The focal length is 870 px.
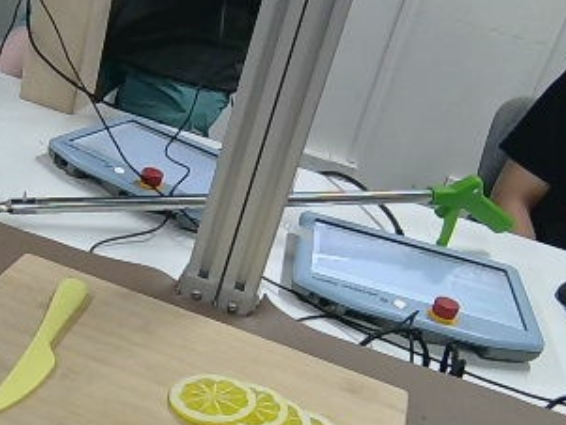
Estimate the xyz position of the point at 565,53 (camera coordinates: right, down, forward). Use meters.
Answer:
(0.755, -0.424, 2.518)

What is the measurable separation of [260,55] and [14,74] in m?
1.003

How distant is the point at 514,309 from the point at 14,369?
2.343 feet

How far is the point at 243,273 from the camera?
0.717 metres

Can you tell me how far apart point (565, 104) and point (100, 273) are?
1.171 meters

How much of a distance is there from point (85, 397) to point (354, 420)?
19.5 cm

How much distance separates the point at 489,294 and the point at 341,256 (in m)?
0.192

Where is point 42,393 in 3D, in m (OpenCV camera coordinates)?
(-0.156, 0.118, 0.546)

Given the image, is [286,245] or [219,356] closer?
[219,356]

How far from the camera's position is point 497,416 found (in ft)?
2.361

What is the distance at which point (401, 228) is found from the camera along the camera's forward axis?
4.168 ft

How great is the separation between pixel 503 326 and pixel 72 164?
0.579 m

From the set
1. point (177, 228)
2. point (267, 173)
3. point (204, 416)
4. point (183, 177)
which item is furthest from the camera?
point (183, 177)

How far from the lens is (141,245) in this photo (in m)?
1.027

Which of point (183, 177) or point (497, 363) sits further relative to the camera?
point (183, 177)

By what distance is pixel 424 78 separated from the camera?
2.603m

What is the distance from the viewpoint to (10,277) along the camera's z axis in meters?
0.660

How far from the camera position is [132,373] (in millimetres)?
595

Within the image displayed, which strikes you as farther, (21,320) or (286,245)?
(286,245)

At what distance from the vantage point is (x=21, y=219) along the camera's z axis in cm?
98.8

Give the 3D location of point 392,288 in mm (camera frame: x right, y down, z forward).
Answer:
(129, 92, 1059)

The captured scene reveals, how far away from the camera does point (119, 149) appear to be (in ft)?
3.994

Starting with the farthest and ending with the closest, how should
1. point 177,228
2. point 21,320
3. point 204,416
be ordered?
1. point 177,228
2. point 21,320
3. point 204,416
